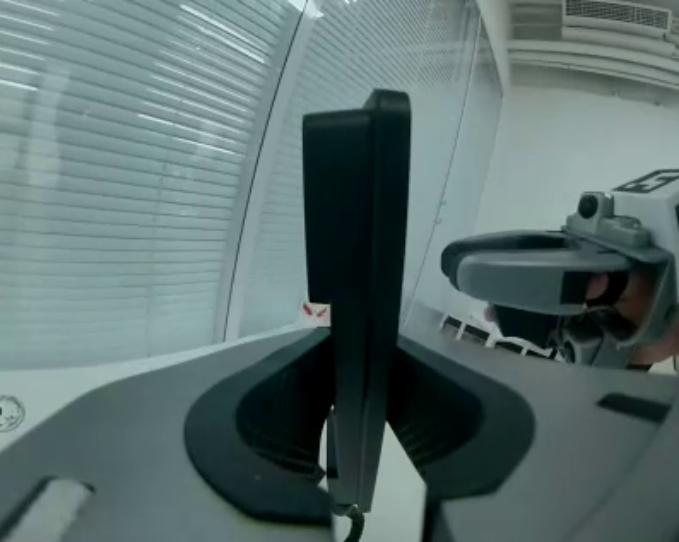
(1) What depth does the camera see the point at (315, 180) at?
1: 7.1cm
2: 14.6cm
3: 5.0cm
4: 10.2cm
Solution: 1: 7.1cm
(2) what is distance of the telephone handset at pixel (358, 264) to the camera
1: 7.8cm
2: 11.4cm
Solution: 1: 7.8cm
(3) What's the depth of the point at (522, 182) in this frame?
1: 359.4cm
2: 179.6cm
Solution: 2: 179.6cm
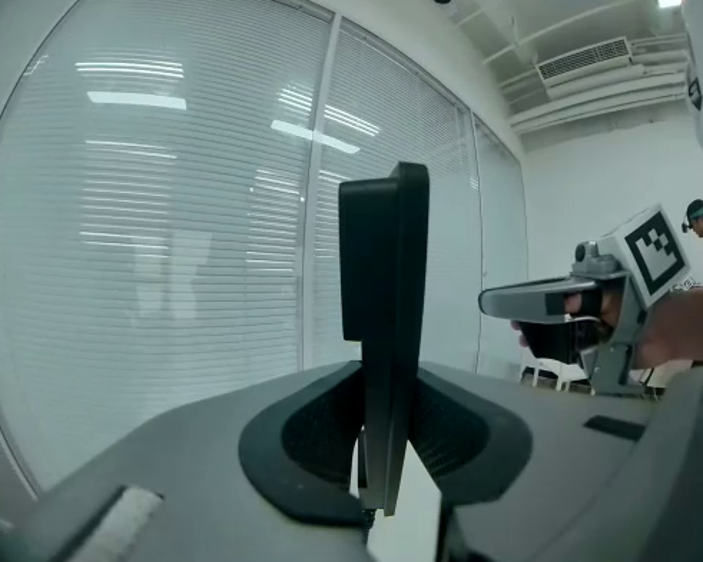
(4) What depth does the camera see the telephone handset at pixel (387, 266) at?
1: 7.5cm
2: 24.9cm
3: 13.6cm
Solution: 1: 7.5cm
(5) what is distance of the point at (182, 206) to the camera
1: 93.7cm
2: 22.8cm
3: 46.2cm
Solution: 3: 46.2cm
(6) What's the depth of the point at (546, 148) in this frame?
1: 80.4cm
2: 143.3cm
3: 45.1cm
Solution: 2: 143.3cm
